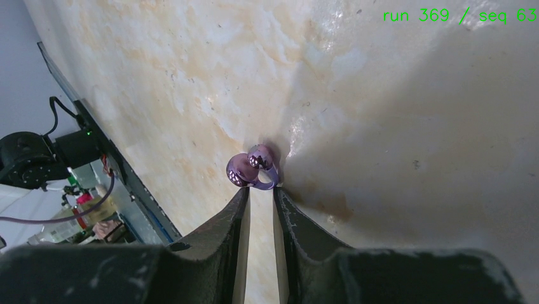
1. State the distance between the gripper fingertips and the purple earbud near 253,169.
1.5 cm
